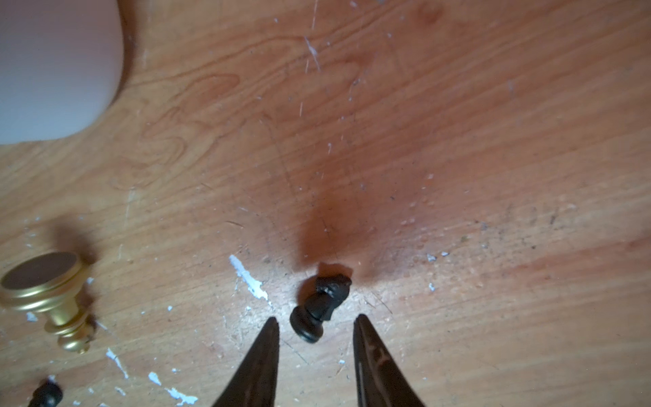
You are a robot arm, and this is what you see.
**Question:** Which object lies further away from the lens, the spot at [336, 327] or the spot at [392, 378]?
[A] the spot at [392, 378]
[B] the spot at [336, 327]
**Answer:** B

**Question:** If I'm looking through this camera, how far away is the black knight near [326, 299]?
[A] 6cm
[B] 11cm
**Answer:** B

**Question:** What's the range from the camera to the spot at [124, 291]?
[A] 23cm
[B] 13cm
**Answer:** B

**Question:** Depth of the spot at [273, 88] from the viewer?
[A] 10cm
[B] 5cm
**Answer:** A

